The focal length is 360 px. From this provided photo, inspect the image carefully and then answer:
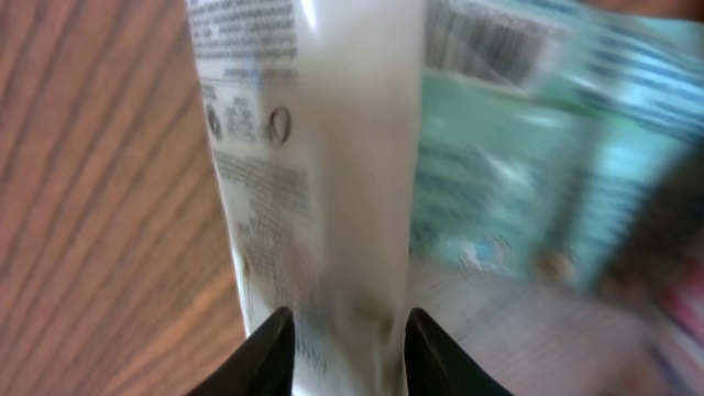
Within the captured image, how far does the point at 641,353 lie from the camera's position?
0.126 m

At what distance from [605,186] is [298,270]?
0.096 metres

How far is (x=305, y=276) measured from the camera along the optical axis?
0.107m

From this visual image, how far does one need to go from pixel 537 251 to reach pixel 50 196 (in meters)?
0.173

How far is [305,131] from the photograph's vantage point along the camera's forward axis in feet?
0.318

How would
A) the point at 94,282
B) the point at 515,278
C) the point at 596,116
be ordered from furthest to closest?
the point at 94,282
the point at 515,278
the point at 596,116

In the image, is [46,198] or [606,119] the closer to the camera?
[606,119]

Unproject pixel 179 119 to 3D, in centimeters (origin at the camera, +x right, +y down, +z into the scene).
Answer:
(-5.4, -2.5, 11.5)

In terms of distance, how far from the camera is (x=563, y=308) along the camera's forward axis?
0.123m

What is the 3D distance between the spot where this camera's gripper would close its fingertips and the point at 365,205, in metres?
0.033

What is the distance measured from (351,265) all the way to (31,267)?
0.135 m

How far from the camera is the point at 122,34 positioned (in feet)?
0.352

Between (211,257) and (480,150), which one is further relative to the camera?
(211,257)

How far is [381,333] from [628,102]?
9.4cm

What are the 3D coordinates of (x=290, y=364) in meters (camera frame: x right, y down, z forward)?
(-0.015, 0.043, 0.090)

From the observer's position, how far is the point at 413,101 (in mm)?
99

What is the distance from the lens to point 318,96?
94 mm

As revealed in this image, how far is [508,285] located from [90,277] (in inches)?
6.27

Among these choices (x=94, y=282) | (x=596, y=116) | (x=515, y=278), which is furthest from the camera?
(x=94, y=282)

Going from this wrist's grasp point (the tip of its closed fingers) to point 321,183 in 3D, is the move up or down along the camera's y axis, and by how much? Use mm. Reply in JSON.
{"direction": "up", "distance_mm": 39}

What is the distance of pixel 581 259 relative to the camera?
11.6 centimetres

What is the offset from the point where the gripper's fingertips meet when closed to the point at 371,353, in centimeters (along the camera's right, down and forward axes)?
(0.6, 0.9, 0.5)

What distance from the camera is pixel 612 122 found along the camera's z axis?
0.331ft

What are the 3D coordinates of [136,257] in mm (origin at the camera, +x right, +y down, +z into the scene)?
(-81, 24, 135)

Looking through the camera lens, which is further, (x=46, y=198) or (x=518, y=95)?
(x=46, y=198)

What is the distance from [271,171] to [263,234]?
22 mm

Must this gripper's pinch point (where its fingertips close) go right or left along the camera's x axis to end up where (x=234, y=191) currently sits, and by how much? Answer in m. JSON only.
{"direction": "left", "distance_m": 0.037}
